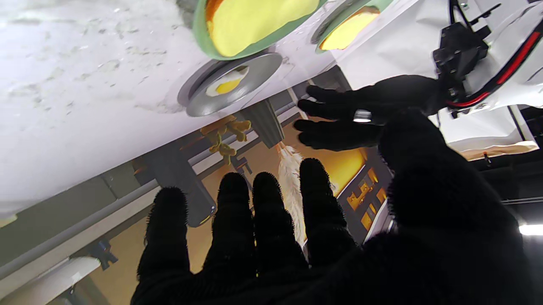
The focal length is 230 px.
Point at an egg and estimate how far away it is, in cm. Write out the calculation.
Pixel: (227, 83)
Edges: (207, 95), (248, 70)
Size in pixels = √((248 - 207)² + (95 - 70)²) = 48 px
Physical size ≈ 7.6 cm
Depth = focal length × physical size / size in pixels = 230 × 7.6 / 48 = 36.4 cm
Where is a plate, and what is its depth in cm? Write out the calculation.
Pixel: (198, 100)
Edges: (186, 108), (279, 54)
Size in pixels = √((279 - 186)² + (108 - 54)²) = 108 px
Physical size ≈ 16.4 cm
Depth = focal length × physical size / size in pixels = 230 × 16.4 / 108 = 34.9 cm
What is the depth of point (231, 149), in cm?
68.6
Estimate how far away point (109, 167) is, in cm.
45.7
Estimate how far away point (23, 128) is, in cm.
19.8
